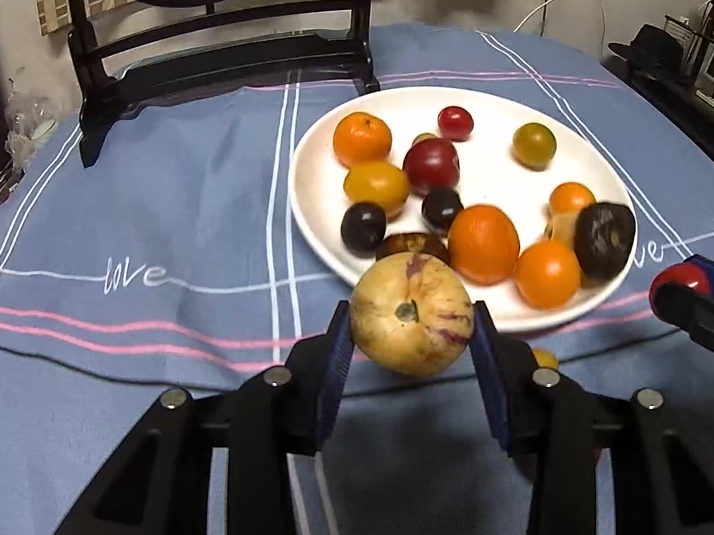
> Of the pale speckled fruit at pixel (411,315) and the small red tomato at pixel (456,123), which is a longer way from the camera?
The small red tomato.
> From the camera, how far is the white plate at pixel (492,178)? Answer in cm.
28.6 centimetres.
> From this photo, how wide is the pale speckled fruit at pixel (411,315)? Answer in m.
0.040 metres.
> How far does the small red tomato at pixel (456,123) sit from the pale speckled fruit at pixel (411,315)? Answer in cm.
23.4 centimetres.
